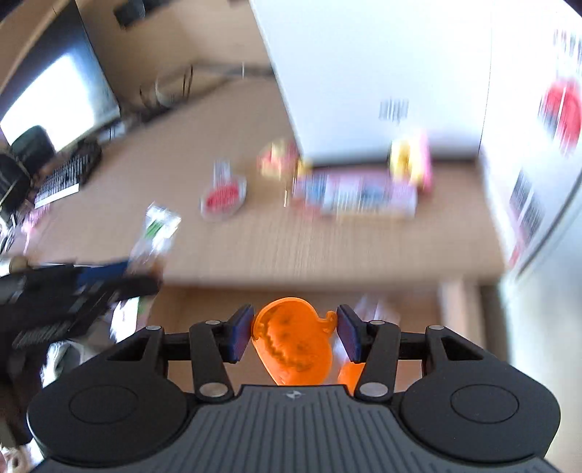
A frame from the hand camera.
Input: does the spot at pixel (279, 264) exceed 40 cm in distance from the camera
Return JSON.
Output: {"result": false}
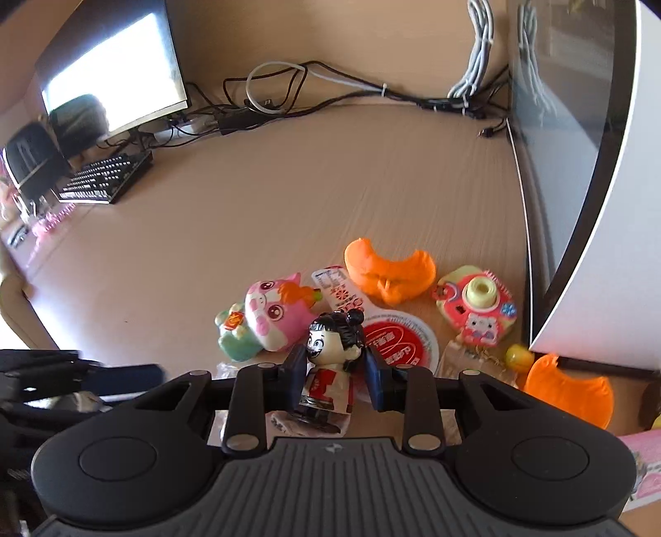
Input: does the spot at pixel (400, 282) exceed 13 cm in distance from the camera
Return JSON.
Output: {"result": true}
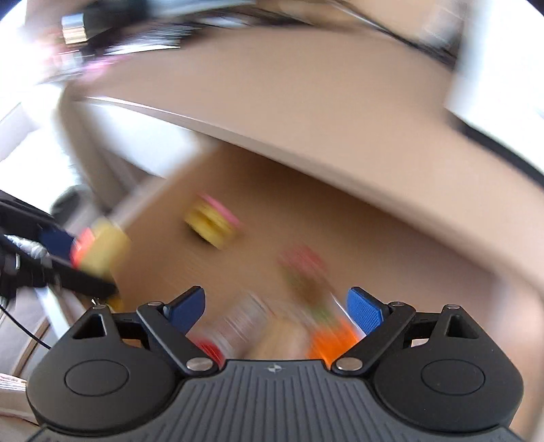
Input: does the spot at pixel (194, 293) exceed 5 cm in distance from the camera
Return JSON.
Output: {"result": true}
